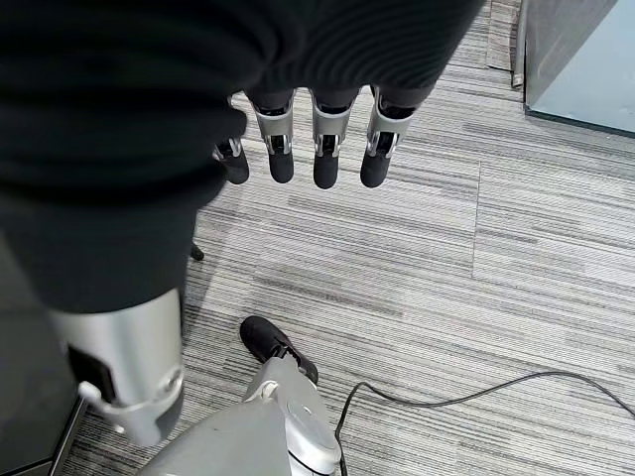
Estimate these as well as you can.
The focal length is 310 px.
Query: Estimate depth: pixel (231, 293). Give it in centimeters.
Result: It's about 65.3 centimeters away.
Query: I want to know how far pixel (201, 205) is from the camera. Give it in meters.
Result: Approximately 0.067 meters.
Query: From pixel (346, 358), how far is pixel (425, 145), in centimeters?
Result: It comes to 53.1 centimeters.
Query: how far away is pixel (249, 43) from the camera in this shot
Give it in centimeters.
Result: Approximately 5.6 centimeters.
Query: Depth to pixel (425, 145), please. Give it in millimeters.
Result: About 756 millimeters.
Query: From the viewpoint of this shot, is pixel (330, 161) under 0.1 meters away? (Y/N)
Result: N
